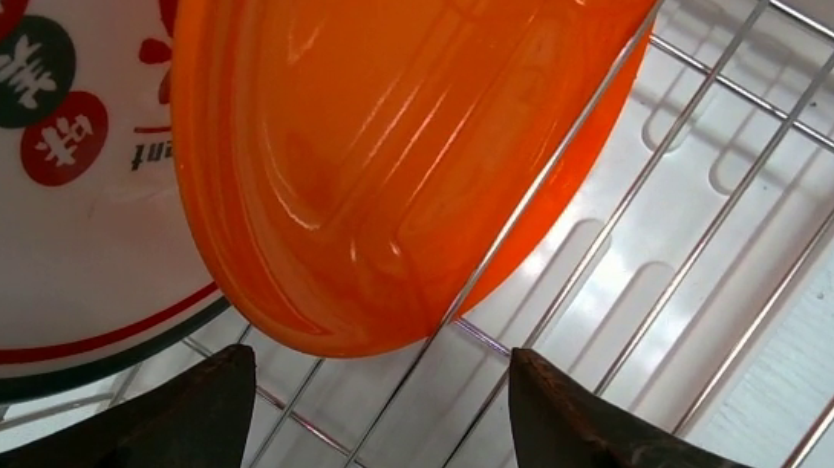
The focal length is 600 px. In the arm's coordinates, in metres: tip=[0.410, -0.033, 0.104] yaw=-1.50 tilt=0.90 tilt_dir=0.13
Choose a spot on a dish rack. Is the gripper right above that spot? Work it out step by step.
Dish rack: pixel (712, 286)
Spot straight below the gripper: (383, 356)
Offset right in the image ≈ 0.115 m
Offset up in the image ≈ 0.020 m
Image right, in the arm's axes = (cos(yaw), sin(yaw)) = (cos(-1.50), sin(-1.50)) = (0.071, -0.997)
Image up, in the arm's axes = (-sin(yaw), cos(yaw)) = (0.997, 0.071)
Move = offset right × image right + offset up × image up = 0.115 × (0.071, -0.997) + 0.020 × (0.997, 0.071) = (0.028, -0.113) m
New position = tip + move = (0.410, -0.033) + (0.028, -0.113) = (0.438, -0.146) m
Length of the move = √(0.028² + (-0.113)²) = 0.116 m
Lined up (within 0.02 m)? 0.116 ≥ 0.02, so no
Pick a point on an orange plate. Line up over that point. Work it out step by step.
Orange plate: pixel (383, 77)
Spot straight below the gripper: (383, 356)
Offset right in the image ≈ 0.002 m
Offset up in the image ≈ 0.067 m
Image right, in the arm's axes = (cos(yaw), sin(yaw)) = (cos(-1.50), sin(-1.50)) = (0.071, -0.997)
Image up, in the arm's axes = (-sin(yaw), cos(yaw)) = (0.997, 0.071)
Move = offset right × image right + offset up × image up = 0.002 × (0.071, -0.997) + 0.067 × (0.997, 0.071) = (0.067, 0.003) m
New position = tip + move = (0.410, -0.033) + (0.067, 0.003) = (0.477, -0.030) m
Length of the move = √(0.067² + 0.003²) = 0.067 m
Lined up to begin with (within 0.02 m)? 0.067 ≥ 0.02, so no
